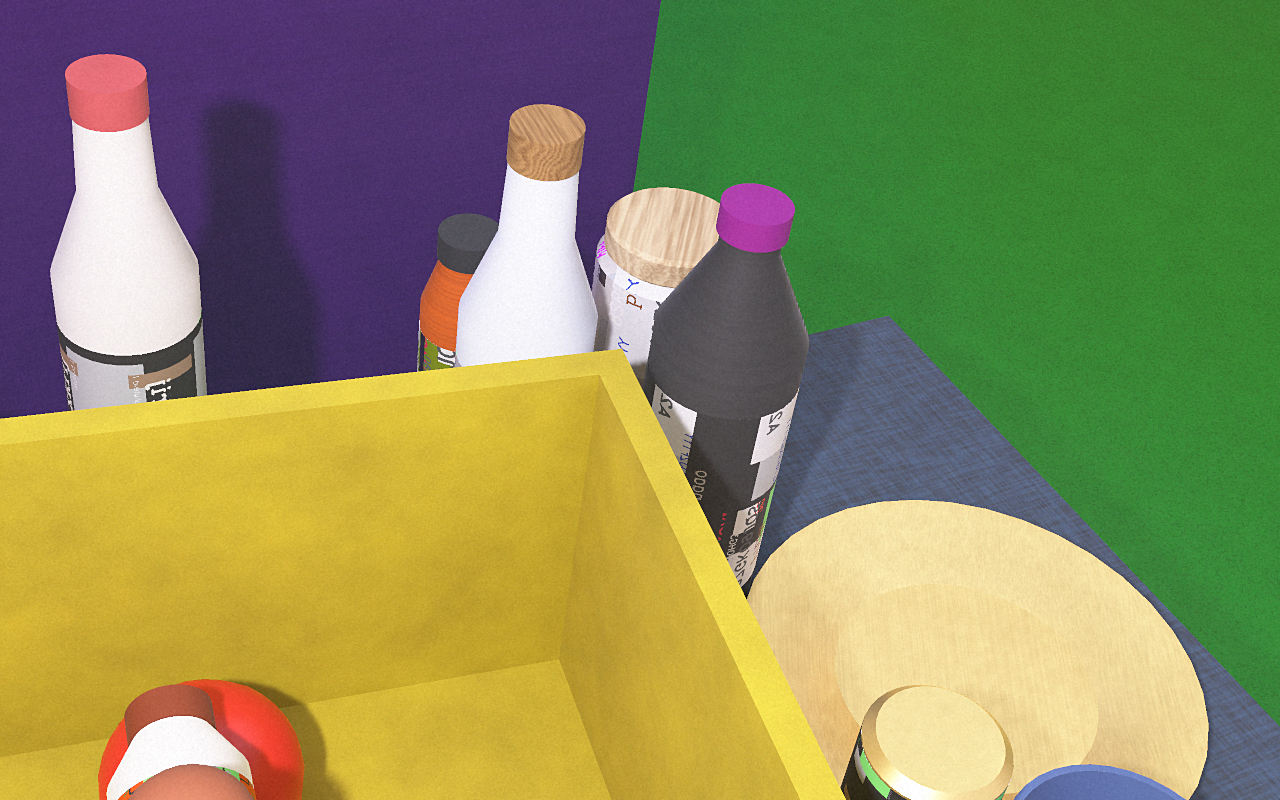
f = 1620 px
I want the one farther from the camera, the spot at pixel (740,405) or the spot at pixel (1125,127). the spot at pixel (1125,127)
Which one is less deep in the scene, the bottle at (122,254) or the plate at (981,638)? the bottle
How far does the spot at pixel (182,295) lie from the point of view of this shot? 0.675 m
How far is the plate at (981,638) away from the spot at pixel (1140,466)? 1.367 m
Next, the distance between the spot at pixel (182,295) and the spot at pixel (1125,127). 2.326 m
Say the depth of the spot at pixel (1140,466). 2.052 m
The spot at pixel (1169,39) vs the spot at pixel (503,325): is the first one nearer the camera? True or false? false
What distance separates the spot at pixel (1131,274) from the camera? 2.387 m
